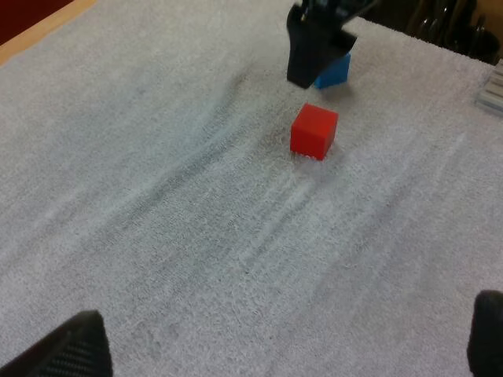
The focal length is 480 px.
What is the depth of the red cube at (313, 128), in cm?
49.9
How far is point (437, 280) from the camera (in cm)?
42.0
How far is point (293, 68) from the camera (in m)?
0.438
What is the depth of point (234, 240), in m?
0.450
